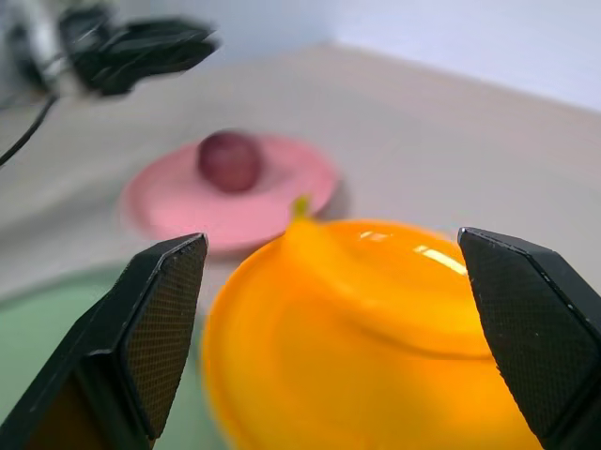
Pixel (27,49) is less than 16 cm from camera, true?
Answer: no
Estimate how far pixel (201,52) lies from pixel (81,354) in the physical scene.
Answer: about 29.2 cm
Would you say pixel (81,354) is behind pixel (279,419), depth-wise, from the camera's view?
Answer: no
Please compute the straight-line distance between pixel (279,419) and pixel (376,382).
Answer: about 5.9 cm
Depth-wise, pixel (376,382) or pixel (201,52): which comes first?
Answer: pixel (376,382)
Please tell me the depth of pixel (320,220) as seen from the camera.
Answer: about 33.7 cm
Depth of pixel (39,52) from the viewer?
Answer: about 27.4 cm
